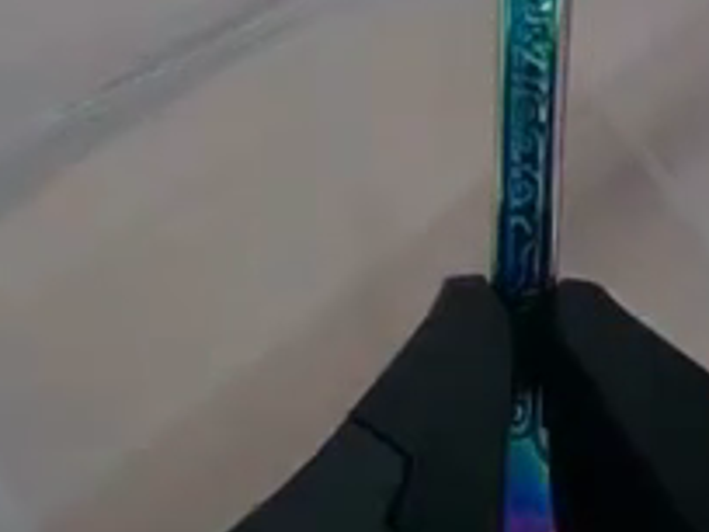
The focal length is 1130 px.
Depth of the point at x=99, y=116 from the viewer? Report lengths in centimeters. The point at x=99, y=116 sits about 18.2 cm away.
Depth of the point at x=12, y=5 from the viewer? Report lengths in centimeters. The point at x=12, y=5 sits about 18.7 cm away.
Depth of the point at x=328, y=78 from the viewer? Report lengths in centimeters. The point at x=328, y=78 sits about 18.8 cm away.
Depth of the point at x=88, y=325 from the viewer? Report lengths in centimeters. The point at x=88, y=325 sits about 17.0 cm away.
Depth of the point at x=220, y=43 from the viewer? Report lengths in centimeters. The point at x=220, y=43 sits about 18.8 cm away.
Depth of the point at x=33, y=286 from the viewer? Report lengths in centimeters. The point at x=33, y=286 sits about 17.1 cm away.
